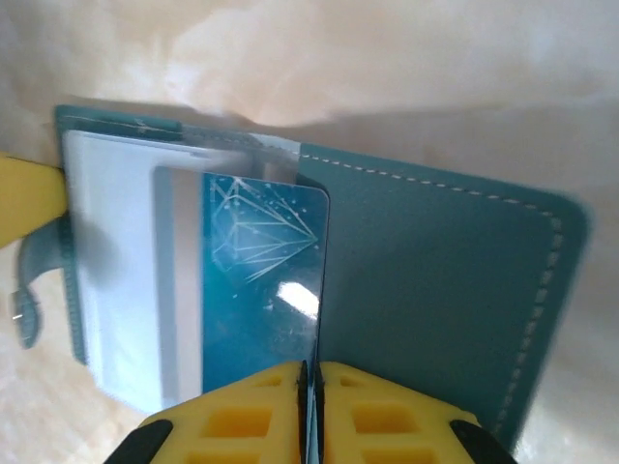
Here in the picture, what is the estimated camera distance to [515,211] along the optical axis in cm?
6.9

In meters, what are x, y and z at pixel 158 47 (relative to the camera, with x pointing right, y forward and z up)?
(-0.044, 0.110, 0.055)

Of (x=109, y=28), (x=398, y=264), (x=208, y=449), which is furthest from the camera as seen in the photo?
(x=109, y=28)

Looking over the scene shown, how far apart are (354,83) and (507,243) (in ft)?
0.161

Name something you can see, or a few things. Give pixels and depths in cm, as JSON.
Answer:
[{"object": "teal card", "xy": [262, 280], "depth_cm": 9.4}, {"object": "card holder", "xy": [435, 280], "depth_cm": 7.6}]

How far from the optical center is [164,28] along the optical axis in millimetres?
107

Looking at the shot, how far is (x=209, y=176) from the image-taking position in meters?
0.095

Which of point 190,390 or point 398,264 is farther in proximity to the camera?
point 190,390

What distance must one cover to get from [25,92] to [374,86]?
13.3 centimetres

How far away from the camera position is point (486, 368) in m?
0.074

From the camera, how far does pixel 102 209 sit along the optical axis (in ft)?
0.392

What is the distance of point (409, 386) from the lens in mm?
82

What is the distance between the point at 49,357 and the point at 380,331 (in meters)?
0.173

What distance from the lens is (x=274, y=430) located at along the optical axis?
0.061 metres

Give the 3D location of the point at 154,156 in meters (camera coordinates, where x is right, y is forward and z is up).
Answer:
(-0.043, 0.104, 0.022)

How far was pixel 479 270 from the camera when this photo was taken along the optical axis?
2.85 inches

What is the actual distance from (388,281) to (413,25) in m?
0.055

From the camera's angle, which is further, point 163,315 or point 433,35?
point 163,315
